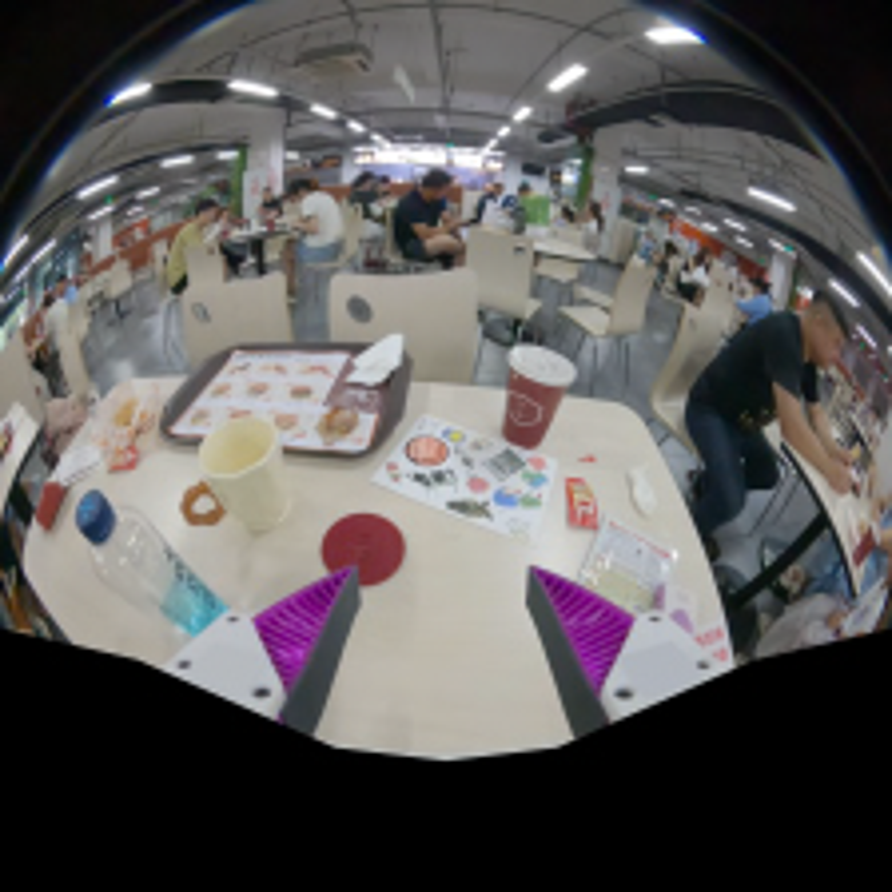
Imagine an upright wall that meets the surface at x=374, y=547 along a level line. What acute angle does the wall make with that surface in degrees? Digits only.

89

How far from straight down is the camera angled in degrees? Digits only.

46

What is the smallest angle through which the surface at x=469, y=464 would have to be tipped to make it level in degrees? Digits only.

2

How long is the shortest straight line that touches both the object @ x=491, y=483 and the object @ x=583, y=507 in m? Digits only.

0.016

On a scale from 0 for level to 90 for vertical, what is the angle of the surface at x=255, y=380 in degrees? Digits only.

2

